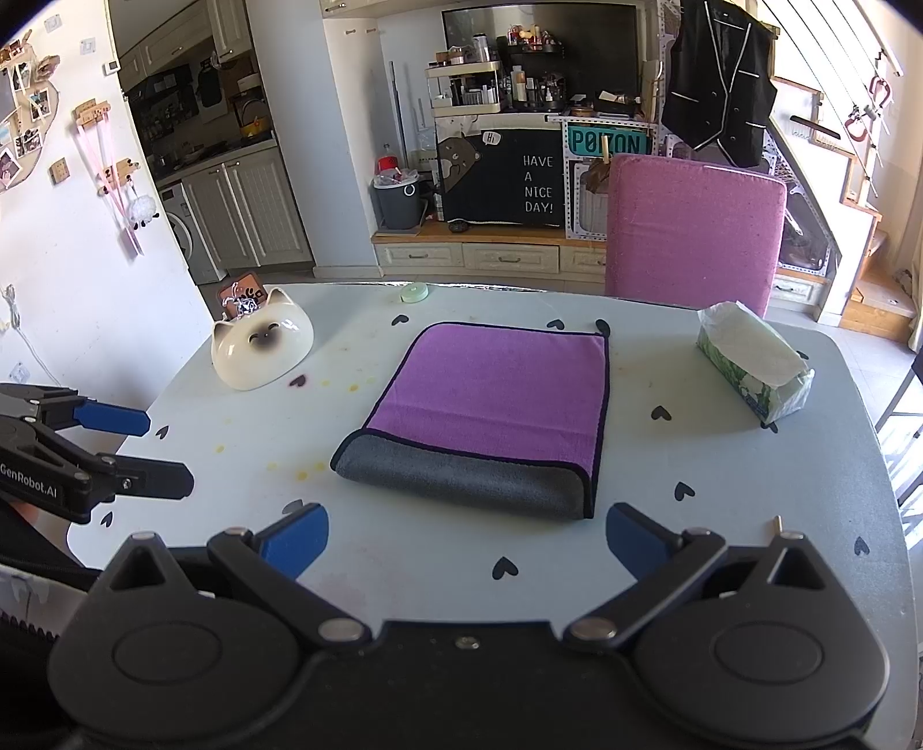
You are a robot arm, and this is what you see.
Input: Exceeds 48 centimetres in width: the purple towel at <488, 415>? (Y/N)
Output: N
Input: Camera-to-cat-shaped ceramic bowl at <254, 350> range (cm)? Round it.
Output: Around 59 centimetres
Input: So how far away from us is the tissue pack at <742, 345> in this picture (cm)? Round it.
Output: Around 49 centimetres
Input: I'd like the distance from the camera to the purple towel at <488, 415>. (in cm) Round it.
Output: Around 54 centimetres
